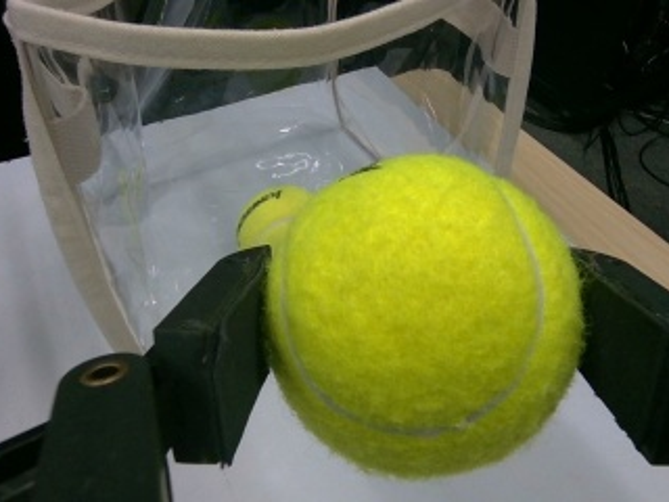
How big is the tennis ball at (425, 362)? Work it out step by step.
Physical size ≈ 4.9 cm
Edges: (418, 155), (430, 475)
Size in pixels = sqrt((430 - 418)^2 + (475 - 155)^2) = 320 px
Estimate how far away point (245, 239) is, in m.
0.288
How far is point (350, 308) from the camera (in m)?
0.061
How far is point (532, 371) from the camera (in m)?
0.063
